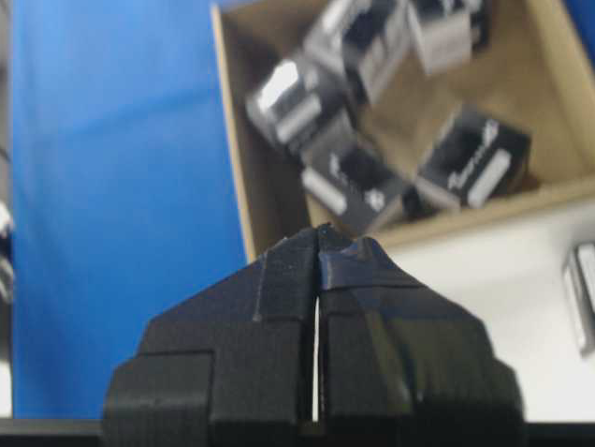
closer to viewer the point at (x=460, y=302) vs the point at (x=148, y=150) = The point at (x=460, y=302)
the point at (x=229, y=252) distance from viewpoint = 17.5 inches
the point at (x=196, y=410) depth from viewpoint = 3.1 inches
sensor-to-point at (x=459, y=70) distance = 17.3 inches
